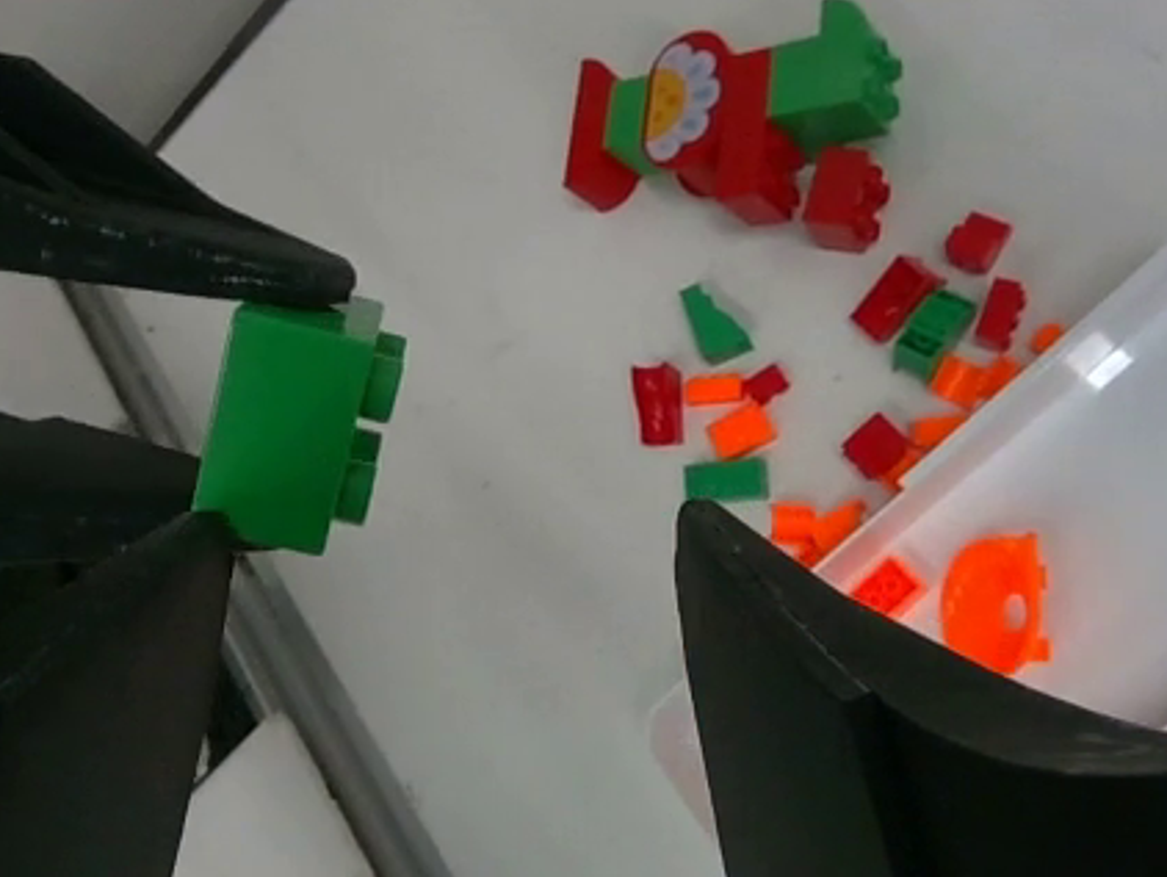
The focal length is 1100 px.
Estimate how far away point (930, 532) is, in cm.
39.6
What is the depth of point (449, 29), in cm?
58.5
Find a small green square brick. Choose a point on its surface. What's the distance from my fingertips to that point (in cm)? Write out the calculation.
Where the fingertips would meet: pixel (450, 528), depth ≈ 14.9 cm
Small green square brick: pixel (750, 477), depth ≈ 43.1 cm
Ahead = object depth - fingertip depth = 43.1 - 14.9 = 28.2 cm
Right of the fingertips ≈ 10.8 cm
Down from the fingertips ≈ 1.6 cm
Distance = sqrt(ahead^2 + right^2 + down^2) = sqrt(28.2^2 + 10.8^2 + 1.6^2) = 30.2 cm
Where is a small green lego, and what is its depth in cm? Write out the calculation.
Position in the image: (720, 338)
Edge pixels: (696, 286), (732, 358)
Size in pixels = sqrt((732 - 696)^2 + (358 - 286)^2) = 80 px
True size ≈ 3.4 cm
Distance from the camera = focal length * true size / size in pixels = 1100 * 3.4 / 80 = 46.8 cm
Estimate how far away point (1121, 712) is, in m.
0.351
